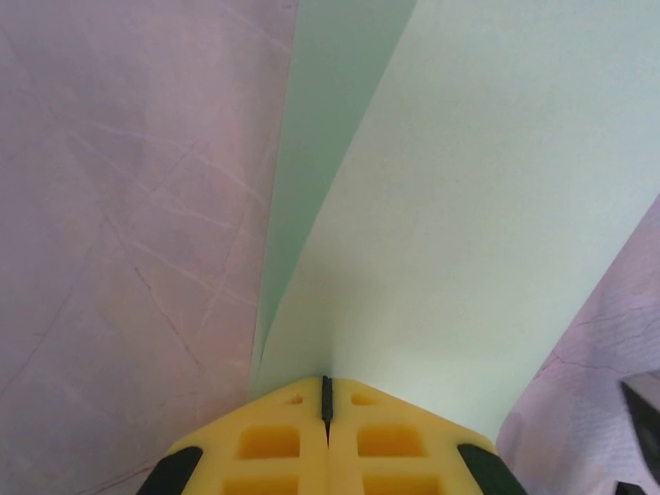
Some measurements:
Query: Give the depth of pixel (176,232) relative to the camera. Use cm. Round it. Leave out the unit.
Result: 7
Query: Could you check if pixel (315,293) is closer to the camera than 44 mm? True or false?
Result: false
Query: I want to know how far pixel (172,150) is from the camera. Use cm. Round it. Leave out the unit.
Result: 6
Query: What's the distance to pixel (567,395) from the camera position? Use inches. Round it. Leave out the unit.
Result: 7
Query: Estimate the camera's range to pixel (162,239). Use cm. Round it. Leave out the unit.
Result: 7
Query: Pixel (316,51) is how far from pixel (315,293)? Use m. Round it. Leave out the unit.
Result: 0.05
